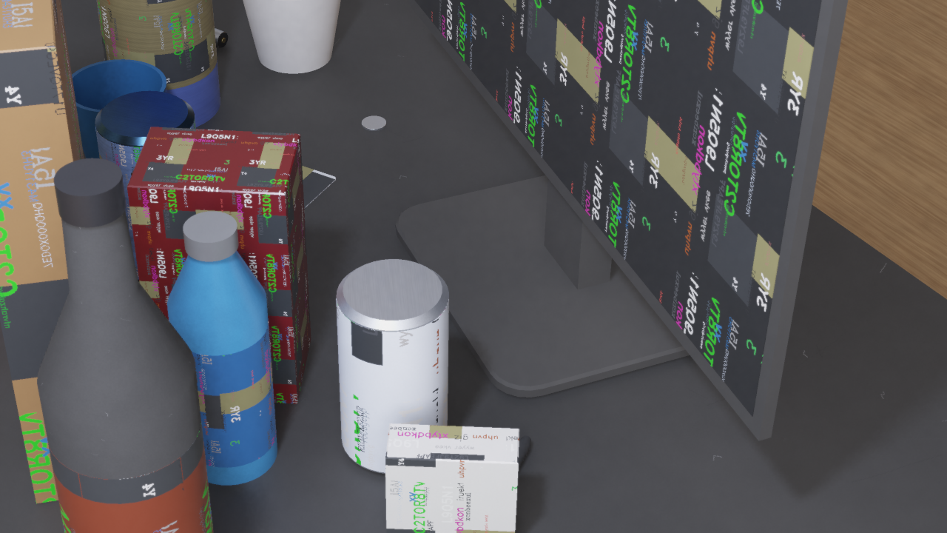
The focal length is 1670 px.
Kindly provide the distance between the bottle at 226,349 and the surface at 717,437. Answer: 31.9 cm
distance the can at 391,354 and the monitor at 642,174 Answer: 18.5 cm
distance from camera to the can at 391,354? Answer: 95.9 cm
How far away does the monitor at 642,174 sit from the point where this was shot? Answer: 99.4 cm
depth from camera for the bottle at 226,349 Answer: 94.9 cm
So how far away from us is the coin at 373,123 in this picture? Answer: 133.5 cm
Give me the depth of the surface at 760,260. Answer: 88.3 cm
